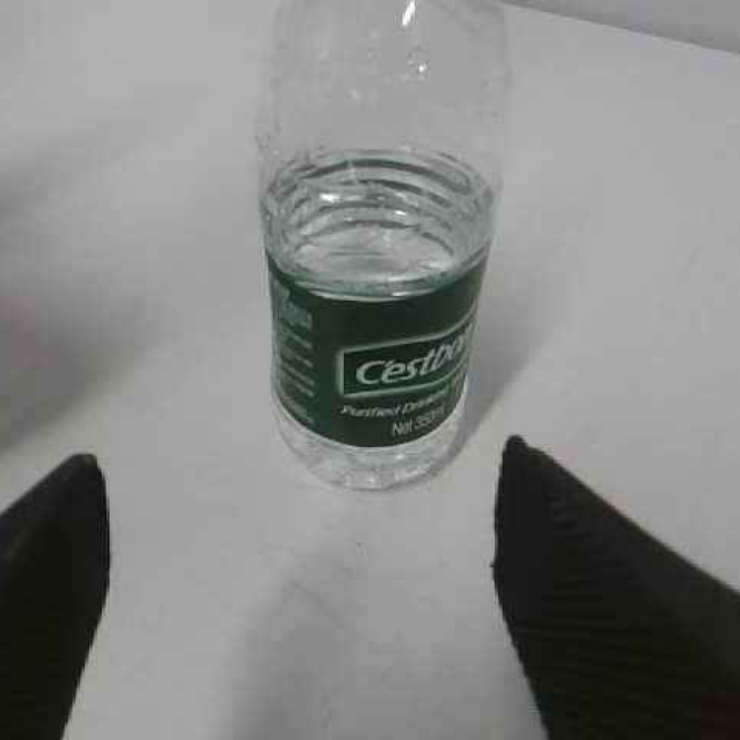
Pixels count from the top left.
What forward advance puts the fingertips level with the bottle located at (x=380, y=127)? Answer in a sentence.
The axial distance from the jaws to the bottle located at (x=380, y=127) is 29 centimeters.
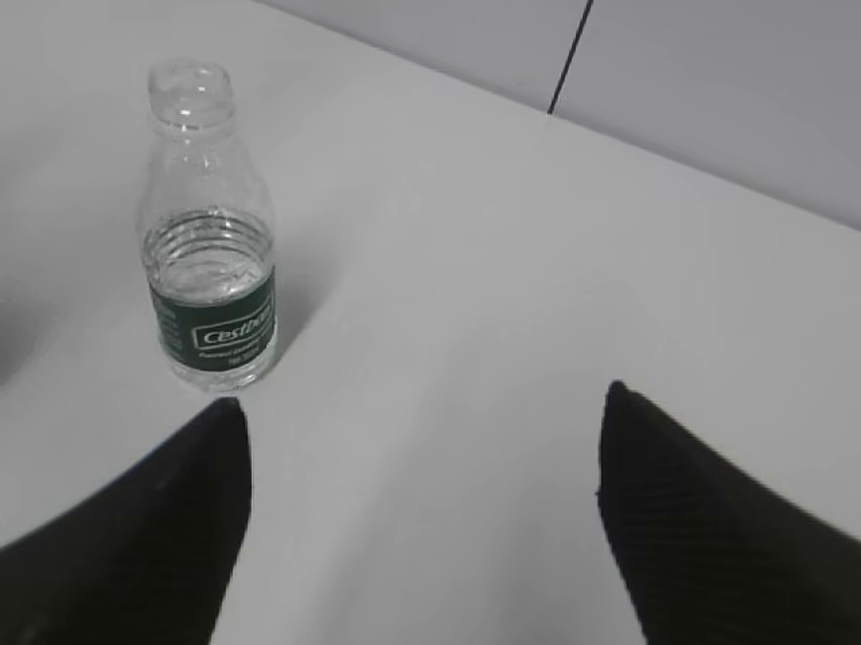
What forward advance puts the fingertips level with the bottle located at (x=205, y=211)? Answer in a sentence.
The axial distance from the jaws to the bottle located at (x=205, y=211) is 16 centimeters.
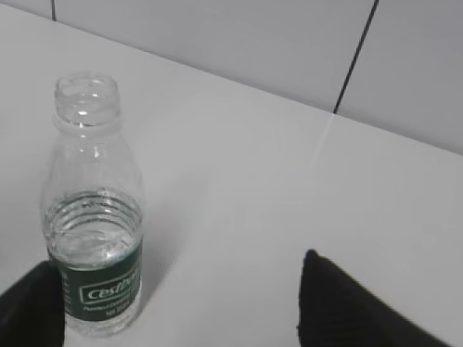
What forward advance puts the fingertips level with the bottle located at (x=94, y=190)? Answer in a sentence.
The axial distance from the jaws to the bottle located at (x=94, y=190) is 11 centimeters.
